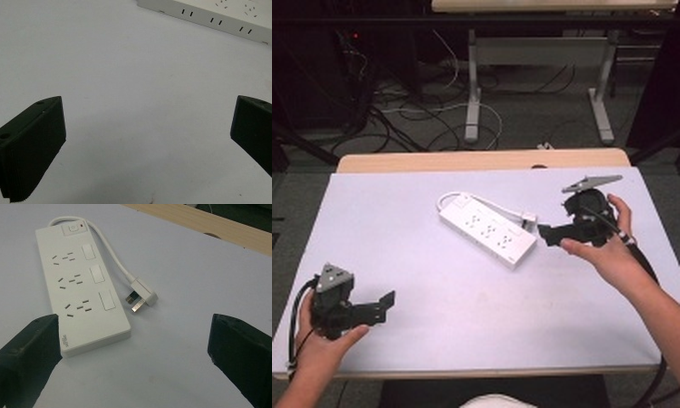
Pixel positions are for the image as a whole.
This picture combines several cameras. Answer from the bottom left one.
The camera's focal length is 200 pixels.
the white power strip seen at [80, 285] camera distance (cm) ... 26.4
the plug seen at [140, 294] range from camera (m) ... 0.251
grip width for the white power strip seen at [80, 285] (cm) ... 8.4
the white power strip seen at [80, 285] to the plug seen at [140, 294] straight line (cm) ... 8.1
